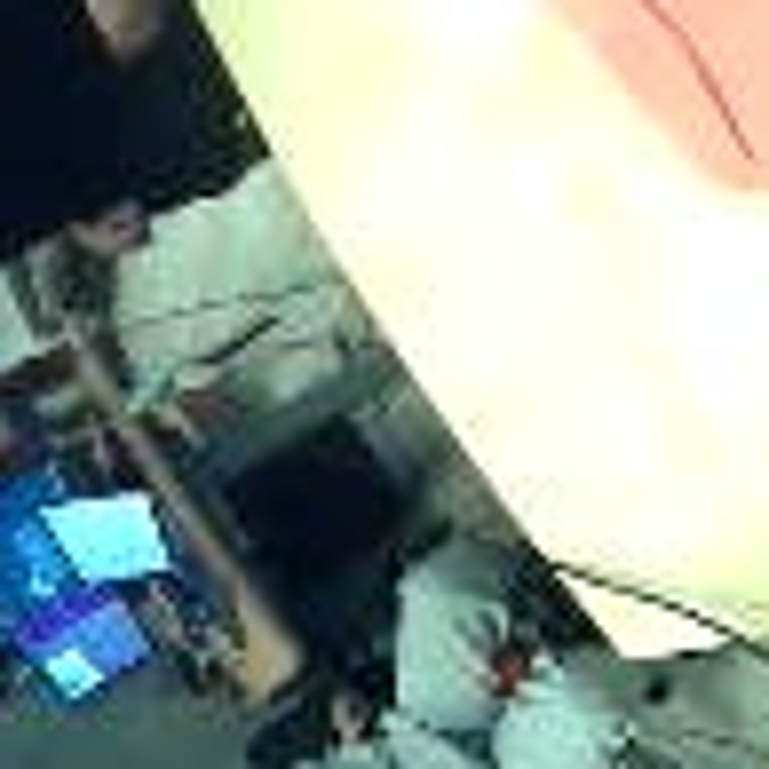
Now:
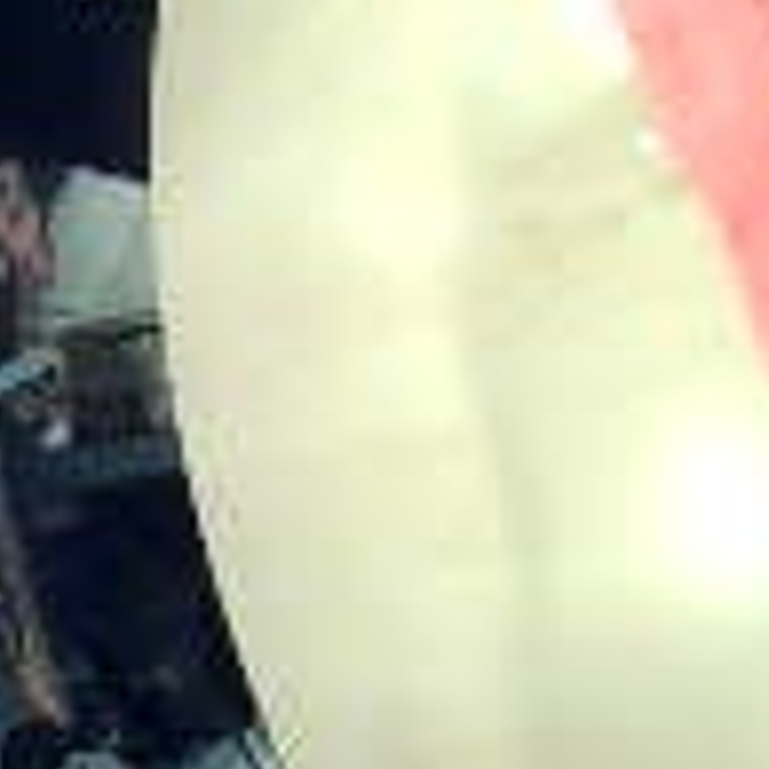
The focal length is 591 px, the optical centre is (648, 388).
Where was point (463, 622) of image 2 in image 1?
[590, 170]
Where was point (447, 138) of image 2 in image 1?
out of view
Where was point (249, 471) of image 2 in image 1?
[396, 204]
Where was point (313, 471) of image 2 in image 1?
[446, 152]
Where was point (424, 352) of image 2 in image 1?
[499, 0]
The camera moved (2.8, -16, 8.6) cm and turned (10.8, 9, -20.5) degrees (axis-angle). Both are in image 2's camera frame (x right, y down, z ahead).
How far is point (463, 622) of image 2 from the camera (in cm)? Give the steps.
In image 1: (590, 170)
Lens distortion: too large to triangulate
Depth ≈ 21.6 cm
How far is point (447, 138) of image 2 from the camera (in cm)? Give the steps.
In image 1: out of view, so can't triangulate
Depth ≈ 19.7 cm
